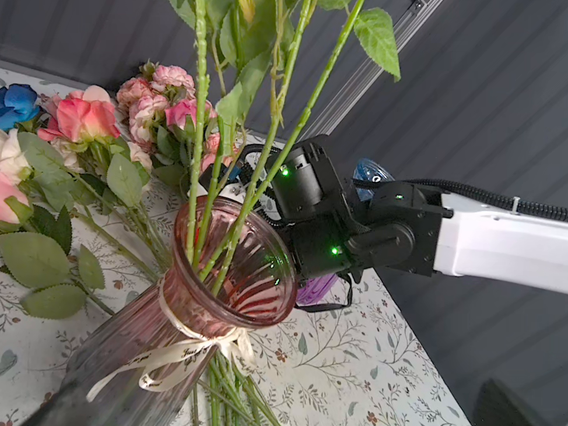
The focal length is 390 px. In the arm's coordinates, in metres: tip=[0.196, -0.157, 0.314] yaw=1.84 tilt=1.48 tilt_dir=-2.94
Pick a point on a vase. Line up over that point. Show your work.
Vase: at (199, 288)
Where the gripper would land: below the image
Error right in the image ≈ 0.010 m
Error up in the image ≈ 0.108 m
Image right, in the arm's axes = (cos(yaw), sin(yaw)) = (cos(1.84), sin(1.84)) = (-0.266, 0.964)
Image up, in the arm's axes = (-sin(yaw), cos(yaw)) = (-0.964, -0.266)
Move = error right × image right + error up × image up = 0.010 × (-0.266, 0.964) + 0.108 × (-0.964, -0.266) = (-0.107, -0.019) m
New position = tip + move = (0.196, -0.157) + (-0.107, -0.019) = (0.089, -0.176) m
Distance to move = √((-0.107)² + (-0.019)²) = 0.109 m
Already lined up (within 0.02 m)? 0.109 ≥ 0.02, so no
